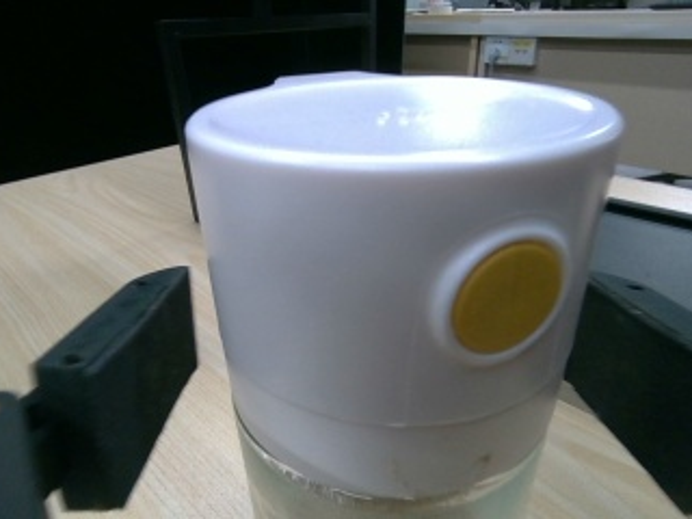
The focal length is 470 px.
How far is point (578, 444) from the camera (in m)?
0.17
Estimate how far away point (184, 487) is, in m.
0.16
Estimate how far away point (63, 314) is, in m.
0.26
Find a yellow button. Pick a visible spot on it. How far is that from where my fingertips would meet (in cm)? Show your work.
Where the fingertips would meet: pixel (371, 286), depth: about 11.2 cm
Yellow button: pixel (509, 293), depth: about 5.0 cm
Forward = object depth - fingertip depth = 5.0 - 11.2 = -6.2 cm
Right of the fingertips: about 1.0 cm
Down from the fingertips: about -0.3 cm
Straight-line distance = sqrt(forward^2 + right^2 + down^2) = sqrt((-6.2)^2 + 1.0^2 + (-0.3)^2) = 6.3 cm
